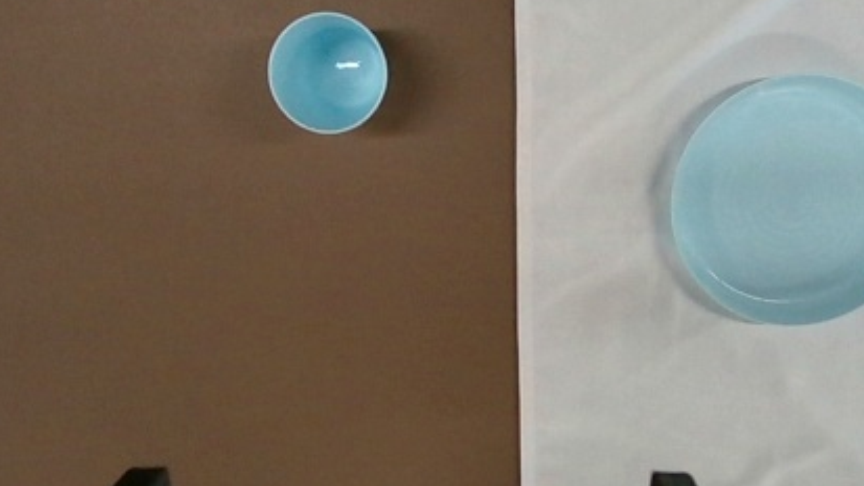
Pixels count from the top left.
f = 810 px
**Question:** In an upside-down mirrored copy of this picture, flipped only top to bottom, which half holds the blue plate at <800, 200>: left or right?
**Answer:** Right.

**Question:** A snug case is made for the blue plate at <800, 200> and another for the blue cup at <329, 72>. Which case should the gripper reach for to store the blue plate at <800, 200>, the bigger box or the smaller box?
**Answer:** The bigger box.

